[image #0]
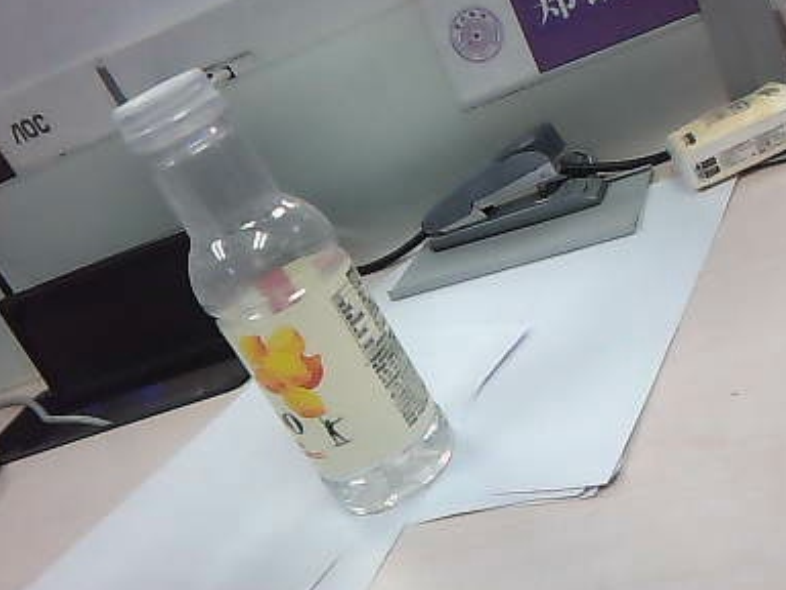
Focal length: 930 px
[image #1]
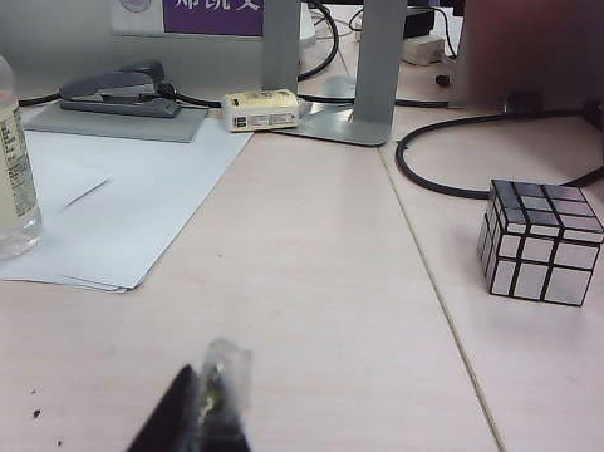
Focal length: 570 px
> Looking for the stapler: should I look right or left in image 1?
Left
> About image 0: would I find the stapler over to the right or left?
Right
